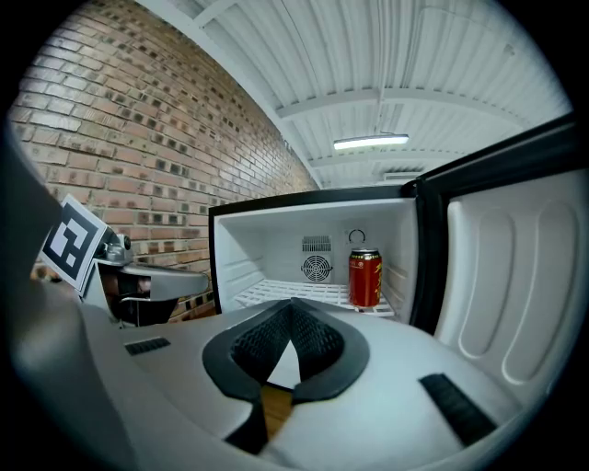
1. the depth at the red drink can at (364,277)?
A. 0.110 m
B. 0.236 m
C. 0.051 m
B
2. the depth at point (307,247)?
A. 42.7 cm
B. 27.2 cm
A
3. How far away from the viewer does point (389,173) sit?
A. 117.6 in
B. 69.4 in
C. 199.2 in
A
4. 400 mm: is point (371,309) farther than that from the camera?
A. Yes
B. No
B
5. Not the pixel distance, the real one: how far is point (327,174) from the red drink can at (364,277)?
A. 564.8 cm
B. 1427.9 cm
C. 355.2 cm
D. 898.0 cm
C
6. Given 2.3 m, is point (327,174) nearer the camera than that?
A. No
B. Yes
A
